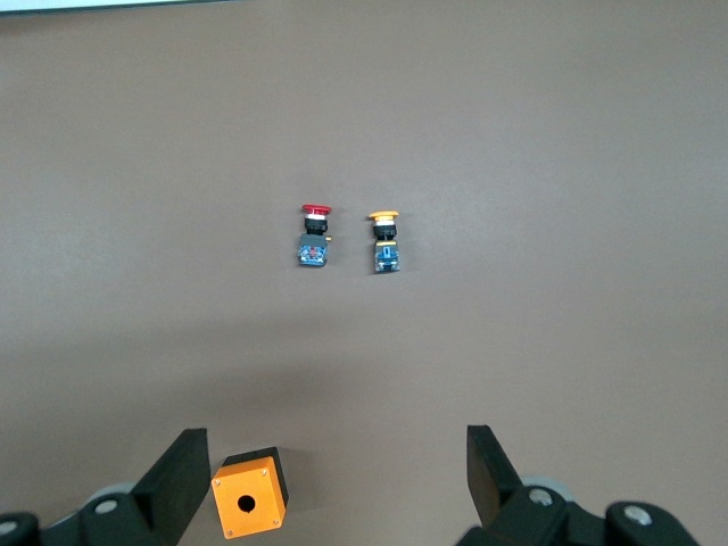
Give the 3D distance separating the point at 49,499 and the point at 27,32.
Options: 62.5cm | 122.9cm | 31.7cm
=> 62.5cm
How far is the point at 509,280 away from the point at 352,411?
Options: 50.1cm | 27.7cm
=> 27.7cm
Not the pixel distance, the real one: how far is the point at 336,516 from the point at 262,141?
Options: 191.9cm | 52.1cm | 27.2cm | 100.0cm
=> 52.1cm
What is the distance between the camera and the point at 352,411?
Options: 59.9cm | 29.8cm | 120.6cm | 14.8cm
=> 59.9cm
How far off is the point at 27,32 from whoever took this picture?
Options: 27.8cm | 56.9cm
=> 56.9cm
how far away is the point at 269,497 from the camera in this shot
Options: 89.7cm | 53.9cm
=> 53.9cm
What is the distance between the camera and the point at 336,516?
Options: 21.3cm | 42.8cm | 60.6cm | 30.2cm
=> 60.6cm
